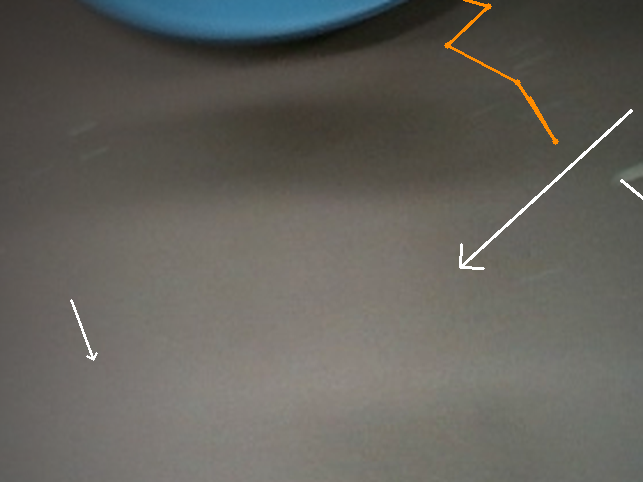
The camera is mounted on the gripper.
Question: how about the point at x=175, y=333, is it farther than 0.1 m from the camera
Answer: Yes.

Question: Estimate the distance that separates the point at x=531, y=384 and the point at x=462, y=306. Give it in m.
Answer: The distance is about 0.029 m.

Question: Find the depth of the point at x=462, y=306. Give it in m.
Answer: It's about 0.276 m away.

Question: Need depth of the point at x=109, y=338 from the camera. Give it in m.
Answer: The camera is 0.286 m from the point at x=109, y=338.

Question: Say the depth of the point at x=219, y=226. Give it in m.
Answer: Roughly 0.294 m.

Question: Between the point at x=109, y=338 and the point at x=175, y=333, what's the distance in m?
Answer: Approximately 0.023 m.

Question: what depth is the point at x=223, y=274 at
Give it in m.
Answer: Looks like 0.288 m.

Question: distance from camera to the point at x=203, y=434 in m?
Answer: 0.272 m.

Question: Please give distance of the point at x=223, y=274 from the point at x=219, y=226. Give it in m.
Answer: Approximately 0.017 m.

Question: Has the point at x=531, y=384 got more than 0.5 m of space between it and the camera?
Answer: No.

